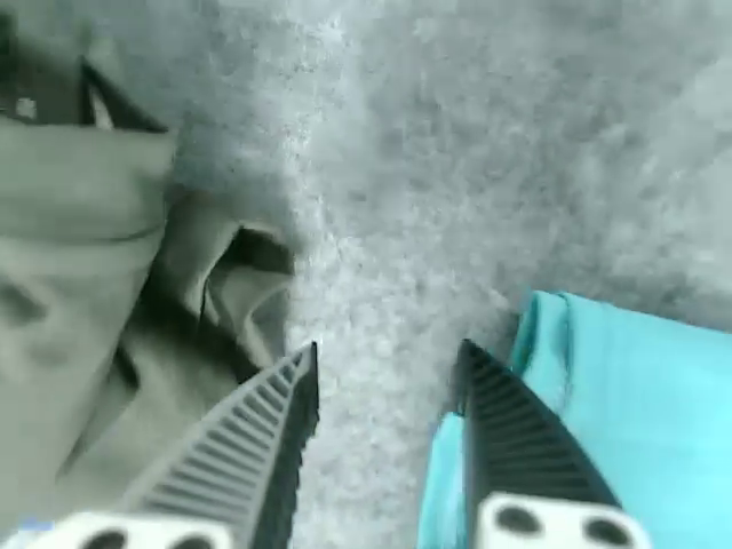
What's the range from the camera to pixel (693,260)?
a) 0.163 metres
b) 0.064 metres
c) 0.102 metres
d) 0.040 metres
a) 0.163 metres
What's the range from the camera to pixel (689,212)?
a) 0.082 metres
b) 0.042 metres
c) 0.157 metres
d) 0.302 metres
c) 0.157 metres
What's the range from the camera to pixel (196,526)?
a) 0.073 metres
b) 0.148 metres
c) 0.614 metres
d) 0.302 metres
a) 0.073 metres
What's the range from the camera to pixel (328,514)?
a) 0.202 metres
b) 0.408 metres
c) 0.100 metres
a) 0.202 metres
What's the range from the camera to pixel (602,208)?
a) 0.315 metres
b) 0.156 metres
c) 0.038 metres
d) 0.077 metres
b) 0.156 metres
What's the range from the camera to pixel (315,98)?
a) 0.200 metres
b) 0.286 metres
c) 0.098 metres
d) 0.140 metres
d) 0.140 metres
